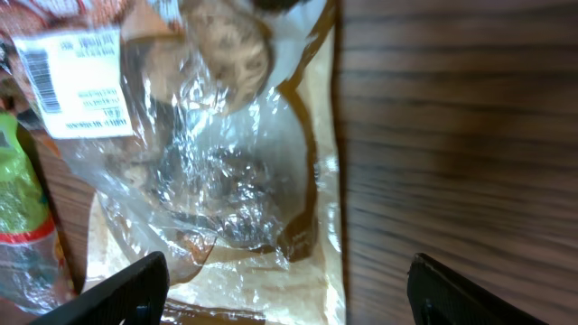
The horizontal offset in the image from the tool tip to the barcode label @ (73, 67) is 7.9 cm to the left.
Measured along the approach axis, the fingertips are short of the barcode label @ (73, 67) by 4.0 cm.
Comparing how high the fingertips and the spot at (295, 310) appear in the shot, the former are higher.
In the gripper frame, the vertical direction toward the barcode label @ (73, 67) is up.
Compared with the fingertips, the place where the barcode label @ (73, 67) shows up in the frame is higher.
